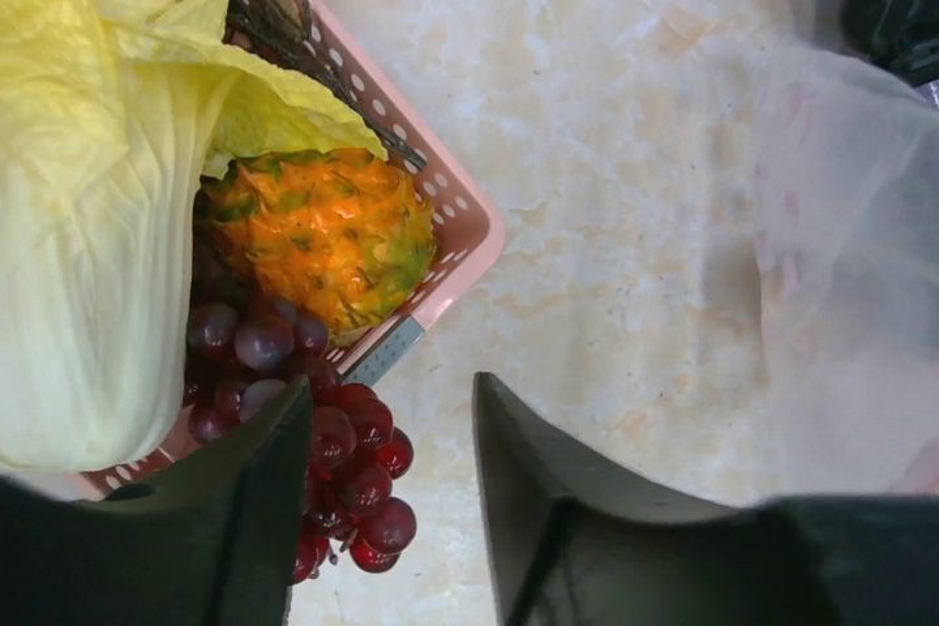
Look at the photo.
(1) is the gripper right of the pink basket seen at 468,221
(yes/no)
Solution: No
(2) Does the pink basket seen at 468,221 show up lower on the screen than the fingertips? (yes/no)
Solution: No
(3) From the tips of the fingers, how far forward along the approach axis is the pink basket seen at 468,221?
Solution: 13.1 cm
